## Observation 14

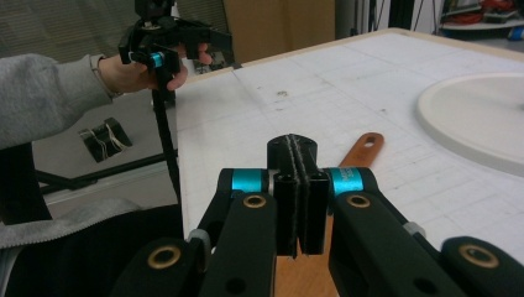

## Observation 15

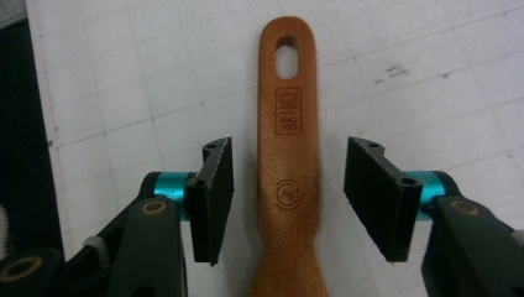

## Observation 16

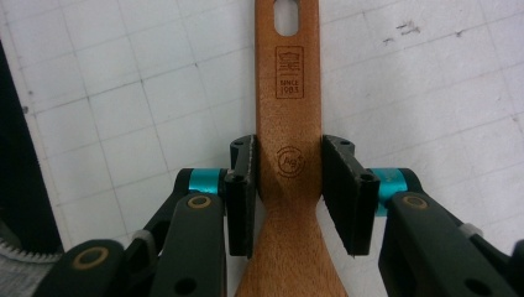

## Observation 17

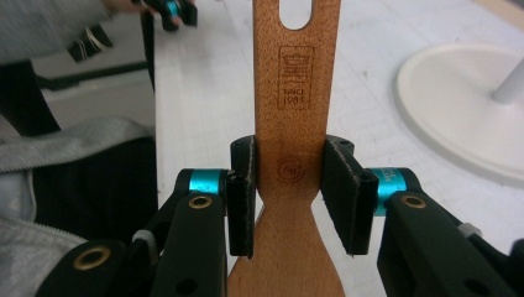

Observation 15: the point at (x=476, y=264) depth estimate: 1.9 inches
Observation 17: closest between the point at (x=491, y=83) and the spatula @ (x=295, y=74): the spatula @ (x=295, y=74)
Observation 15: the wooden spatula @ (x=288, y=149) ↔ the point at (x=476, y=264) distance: 2.7 inches
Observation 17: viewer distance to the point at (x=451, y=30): 15.1 inches
